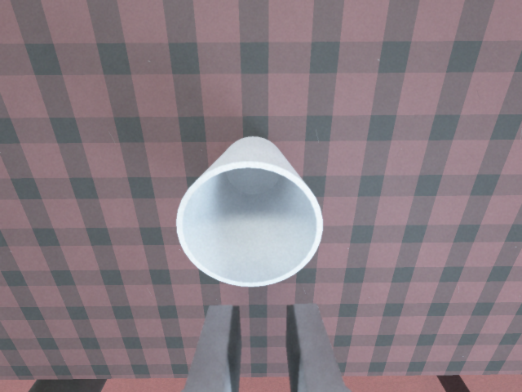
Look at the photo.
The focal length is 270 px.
| distance from camera to the cup seen at 249,217 | 21.9cm |
| the point at 398,377 observed depth | 180.7cm |
| the point at 1,280 camera distance | 29.6cm |
| distance from camera to the point at 369,230 | 27.2cm |
| distance from camera to the point at 338,165 | 24.3cm |
| distance camera to the point at 248,235 | 20.0cm |
